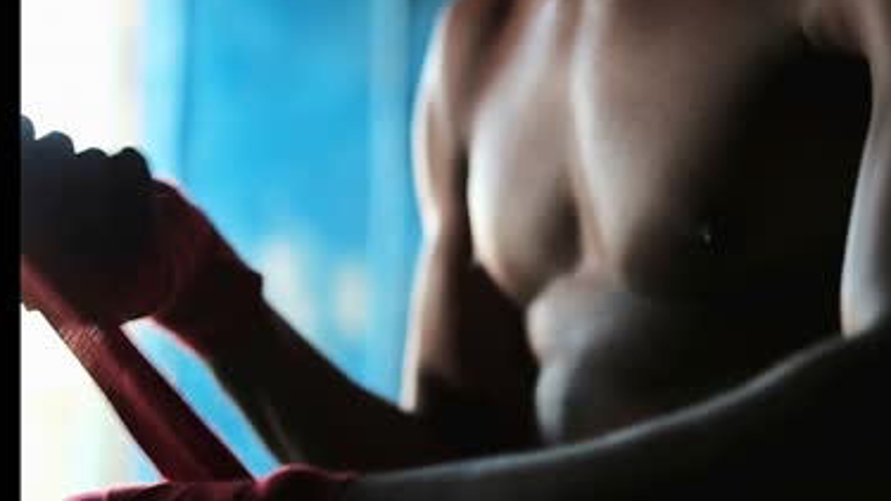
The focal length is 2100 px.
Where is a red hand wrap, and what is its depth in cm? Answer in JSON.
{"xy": [200, 278], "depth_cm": 150.8}
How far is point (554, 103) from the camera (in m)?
1.589
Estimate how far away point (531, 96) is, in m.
1.618
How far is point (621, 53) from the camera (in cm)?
153.2
